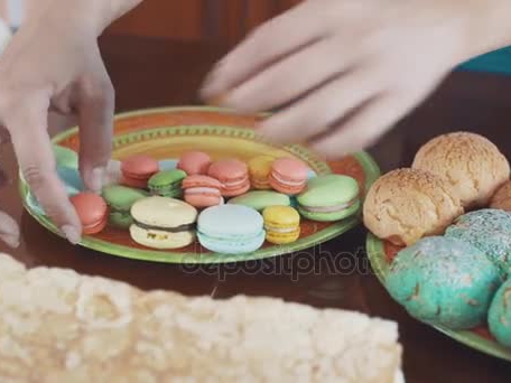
Input: What's the overall length of the green ceramic plate at pixel [219, 145] (mm)? Roughly is fine. Answer in a sentence.
Output: Physically, the green ceramic plate at pixel [219, 145] is about 291 millimetres in length.
Input: How wide do my fingers need to spread to hold the blue macaron at pixel [231, 230] (mm)? Roughly is fine. Answer in a sentence.
Output: A gripper closing on the blue macaron at pixel [231, 230] needs an opening of about 47 millimetres.
Input: Could you tell me whether the pink macaron at pixel [288, 176] would fit into a gap 10 millimetres wide? Answer yes or no.
Output: no
Input: Which is at less depth: the green ceramic plate at pixel [219, 145] or the blue macaron at pixel [231, 230]? Answer in a sentence.
Output: In the depth comparison of the green ceramic plate at pixel [219, 145] and the blue macaron at pixel [231, 230], the closer one is the blue macaron.
Input: Give me the range from the camera to the orange macaron at pixel [91, 212]. [mm] Roughly is fine. Answer in a sentence.
Output: The camera is separated from the orange macaron at pixel [91, 212] by 1041 millimetres.
